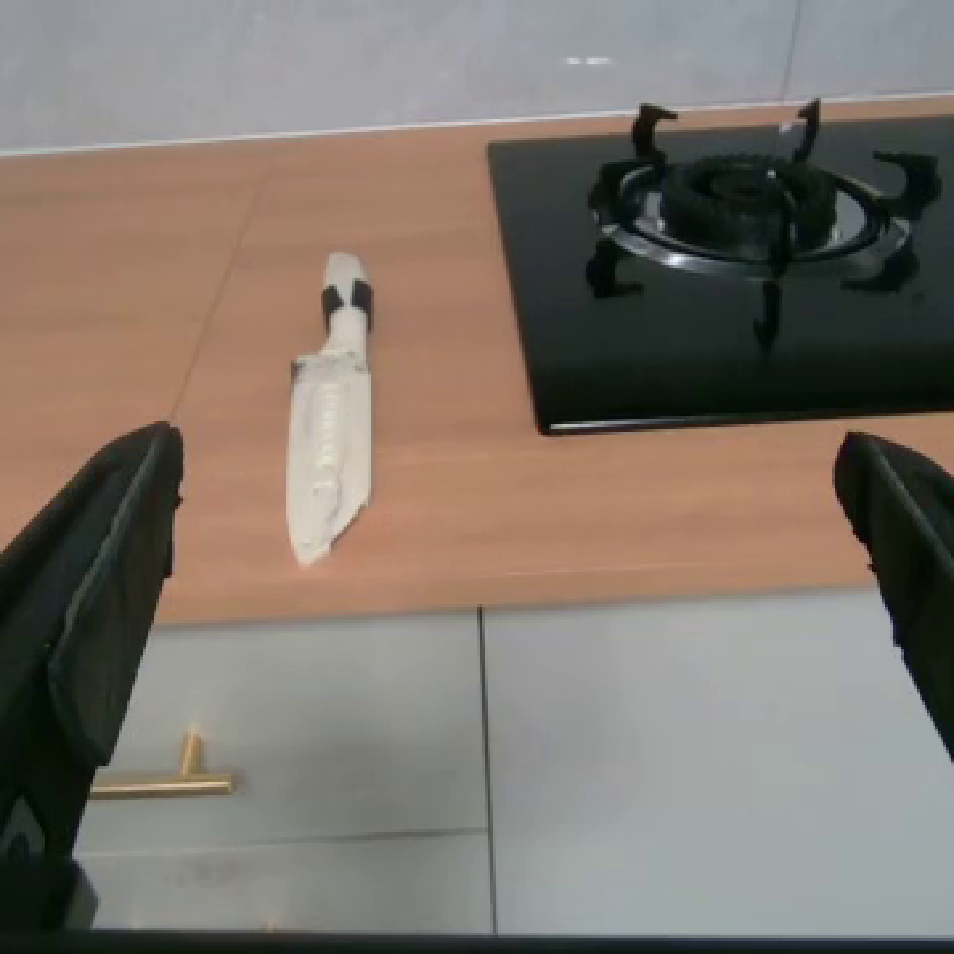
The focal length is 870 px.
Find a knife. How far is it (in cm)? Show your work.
Pixel: (327, 409)
Edge pixels: (290, 408), (370, 410)
Apparent size = √((370 - 290)² + (410 - 408)²) = 80 px
Physical size ≈ 4.3 cm
Depth = focal length × physical size / apparent size = 870 × 4.3 / 80 = 46.8 cm
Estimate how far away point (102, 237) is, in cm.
62.3
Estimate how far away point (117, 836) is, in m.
0.558
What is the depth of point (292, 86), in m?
0.814
